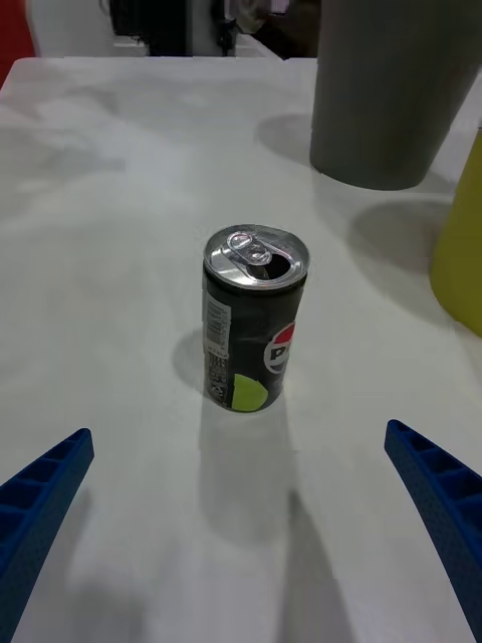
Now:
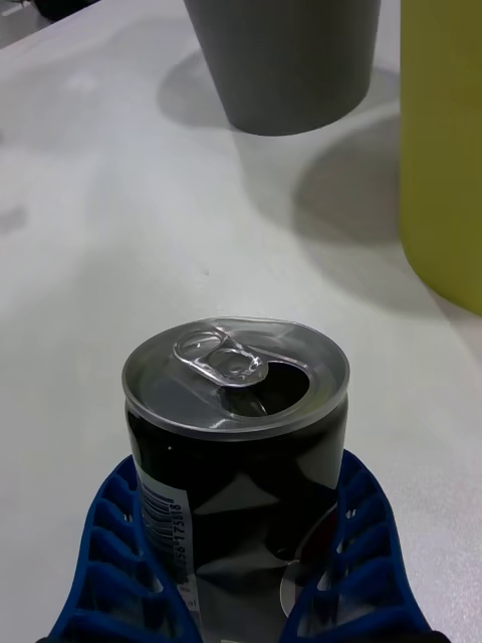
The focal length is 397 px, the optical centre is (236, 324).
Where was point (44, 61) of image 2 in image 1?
[167, 77]
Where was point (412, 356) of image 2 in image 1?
[422, 344]
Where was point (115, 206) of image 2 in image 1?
[206, 183]
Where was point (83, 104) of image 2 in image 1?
[193, 114]
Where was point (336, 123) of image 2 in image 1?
[395, 192]
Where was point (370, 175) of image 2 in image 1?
[414, 230]
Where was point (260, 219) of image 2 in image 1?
[323, 228]
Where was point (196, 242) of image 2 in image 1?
[267, 226]
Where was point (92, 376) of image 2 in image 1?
[159, 279]
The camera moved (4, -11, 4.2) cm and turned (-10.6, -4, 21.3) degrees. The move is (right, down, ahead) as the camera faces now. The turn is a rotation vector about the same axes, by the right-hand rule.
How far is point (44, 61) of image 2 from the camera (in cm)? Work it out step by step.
Match in image 1: (167, 77)
Lens distortion: small
With the camera's turn undone = (167, 77) rotated by (10.6, 4, -21.3) degrees = (78, 13)
Disparity in y = 13 - 61 = -48 px
Pixels from centre = 13 - 324 = -311 px
Depth = (focal length × move down - pixels from centre × move ahead) / disparity = (397 × (-11) - (-311) × 4.2) / (-48) = (-4367 - (-1306.2)) / (-48) = -3060.8 / (-48) = 63.8 cm
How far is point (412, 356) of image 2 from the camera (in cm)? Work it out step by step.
Match in image 1: (422, 344)
Lens distortion: small
With the camera's turn undone = (422, 344) rotated by (10.6, 4, -21.3) degrees = (442, 192)
Disparity in y = 192 - 356 = -164 px
Pixels from centre = 192 - 324 = -132 px
Depth = (focal length × move down - pixels from centre × move ahead) / disparity = (397 × (-11) - (-132) × 4.2) / (-164) = (-4367 - (-554.4)) / (-164) = -3812.6 / (-164) = 23.2 cm
